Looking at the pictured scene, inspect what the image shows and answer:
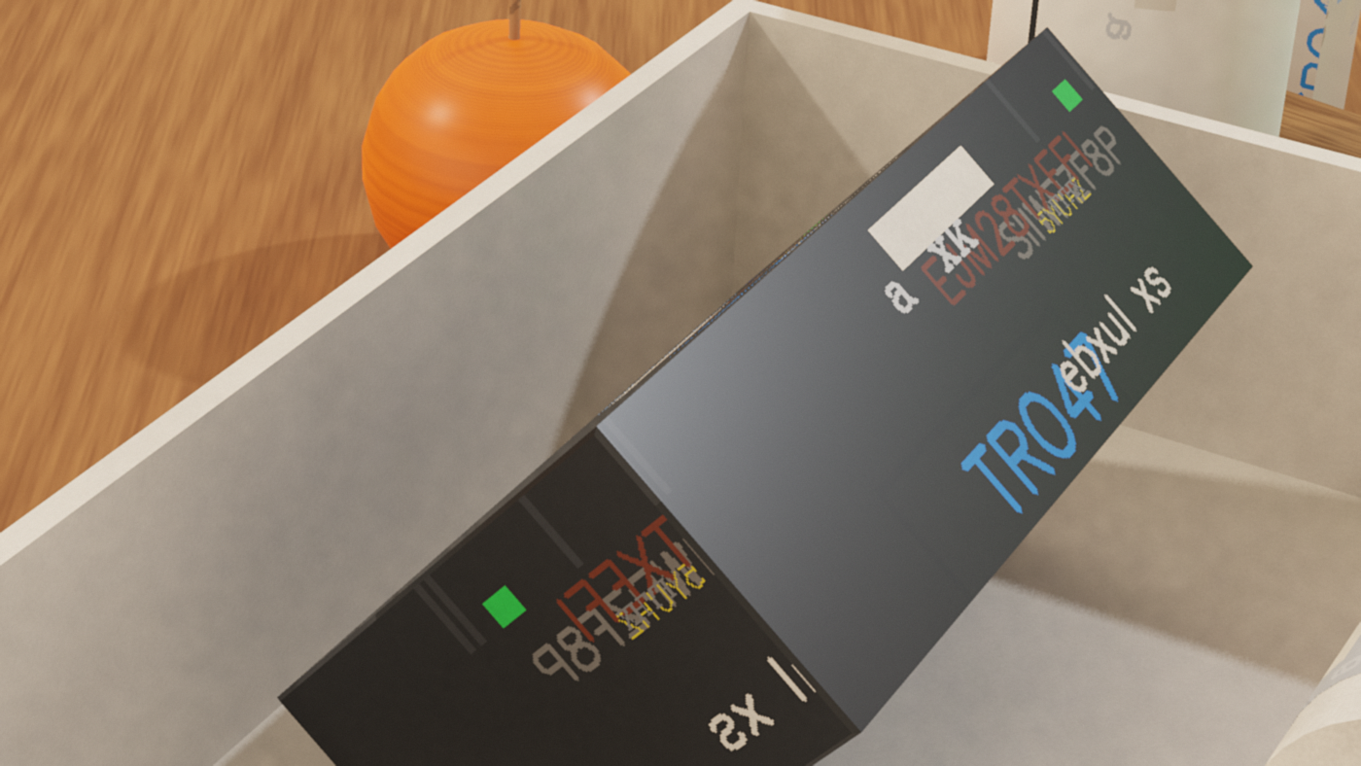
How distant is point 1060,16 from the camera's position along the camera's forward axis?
67.1 centimetres

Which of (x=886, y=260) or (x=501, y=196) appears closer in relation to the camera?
(x=886, y=260)

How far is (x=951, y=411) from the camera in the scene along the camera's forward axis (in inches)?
20.13

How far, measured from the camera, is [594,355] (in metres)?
0.654

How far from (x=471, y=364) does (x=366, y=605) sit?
50 millimetres

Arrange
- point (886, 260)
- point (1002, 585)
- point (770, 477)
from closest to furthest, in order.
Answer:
point (770, 477) → point (886, 260) → point (1002, 585)

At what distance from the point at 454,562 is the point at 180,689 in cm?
8.2

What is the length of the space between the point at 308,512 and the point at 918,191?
12.3cm

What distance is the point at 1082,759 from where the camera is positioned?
57.4 cm

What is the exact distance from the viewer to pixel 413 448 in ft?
1.950

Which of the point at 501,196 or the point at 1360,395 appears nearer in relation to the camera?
the point at 501,196

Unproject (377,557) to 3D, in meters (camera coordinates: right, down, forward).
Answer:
(-0.057, 0.033, 0.594)

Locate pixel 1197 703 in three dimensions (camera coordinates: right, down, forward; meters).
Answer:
(0.096, 0.060, 0.590)

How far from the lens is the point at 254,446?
21.33 inches

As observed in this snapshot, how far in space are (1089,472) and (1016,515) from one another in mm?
154

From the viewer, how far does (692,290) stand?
0.690 metres

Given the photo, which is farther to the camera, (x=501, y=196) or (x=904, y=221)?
(x=501, y=196)

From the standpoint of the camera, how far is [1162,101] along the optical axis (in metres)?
0.672

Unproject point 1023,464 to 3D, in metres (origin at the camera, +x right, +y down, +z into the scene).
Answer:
(0.056, 0.013, 0.516)

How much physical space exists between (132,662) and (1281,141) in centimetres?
25.4

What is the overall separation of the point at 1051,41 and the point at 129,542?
0.195 metres

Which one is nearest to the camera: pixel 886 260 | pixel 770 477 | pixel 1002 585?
pixel 770 477

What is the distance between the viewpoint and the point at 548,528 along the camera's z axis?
47.1 centimetres
